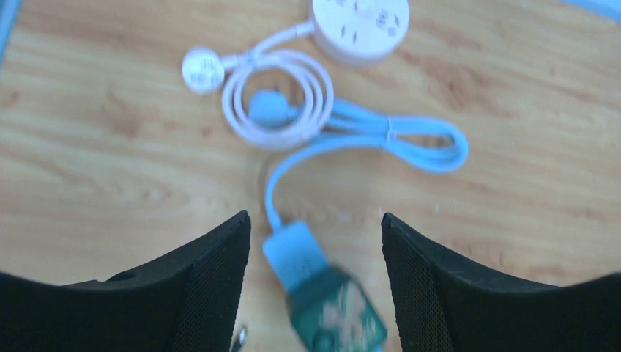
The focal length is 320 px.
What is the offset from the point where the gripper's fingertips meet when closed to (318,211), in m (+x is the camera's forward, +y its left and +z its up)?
(0.162, -0.003, -0.013)

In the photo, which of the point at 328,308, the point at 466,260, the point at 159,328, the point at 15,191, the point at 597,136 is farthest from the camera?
the point at 597,136

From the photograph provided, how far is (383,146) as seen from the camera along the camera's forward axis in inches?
12.23

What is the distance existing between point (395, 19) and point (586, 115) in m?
0.280

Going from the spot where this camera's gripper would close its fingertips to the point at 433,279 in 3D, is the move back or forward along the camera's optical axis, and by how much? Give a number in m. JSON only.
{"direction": "back", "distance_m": 0.067}

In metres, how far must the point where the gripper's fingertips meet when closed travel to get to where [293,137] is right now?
0.148

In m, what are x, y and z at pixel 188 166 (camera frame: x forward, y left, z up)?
(0.291, 0.118, 0.012)

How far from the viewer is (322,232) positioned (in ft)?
1.018

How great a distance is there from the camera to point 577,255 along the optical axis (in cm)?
36.7

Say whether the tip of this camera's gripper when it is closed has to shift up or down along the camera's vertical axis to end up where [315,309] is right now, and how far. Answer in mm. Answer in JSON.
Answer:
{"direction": "down", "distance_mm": 70}

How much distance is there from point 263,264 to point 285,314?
5.2cm

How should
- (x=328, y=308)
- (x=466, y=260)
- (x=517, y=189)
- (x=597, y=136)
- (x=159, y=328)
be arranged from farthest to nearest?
1. (x=597, y=136)
2. (x=517, y=189)
3. (x=328, y=308)
4. (x=466, y=260)
5. (x=159, y=328)

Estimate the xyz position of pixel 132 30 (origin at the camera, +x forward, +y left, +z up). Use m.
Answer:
(0.293, 0.173, 0.139)

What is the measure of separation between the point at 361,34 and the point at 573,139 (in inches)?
11.68

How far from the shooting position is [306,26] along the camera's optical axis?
1.031 feet

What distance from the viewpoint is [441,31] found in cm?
36.0

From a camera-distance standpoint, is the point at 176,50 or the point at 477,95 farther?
the point at 477,95

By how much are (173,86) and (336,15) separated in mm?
170

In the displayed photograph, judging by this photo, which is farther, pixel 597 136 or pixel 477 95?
pixel 597 136

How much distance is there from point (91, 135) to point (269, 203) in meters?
0.169

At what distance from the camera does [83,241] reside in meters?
0.268

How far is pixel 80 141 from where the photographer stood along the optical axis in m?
0.275

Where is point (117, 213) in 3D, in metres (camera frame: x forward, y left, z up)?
(0.276, 0.175, -0.030)

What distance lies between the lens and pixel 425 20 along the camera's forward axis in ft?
1.173

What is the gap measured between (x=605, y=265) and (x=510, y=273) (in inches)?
5.20

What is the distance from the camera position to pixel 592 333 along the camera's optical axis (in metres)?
0.039

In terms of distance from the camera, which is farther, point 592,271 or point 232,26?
point 592,271
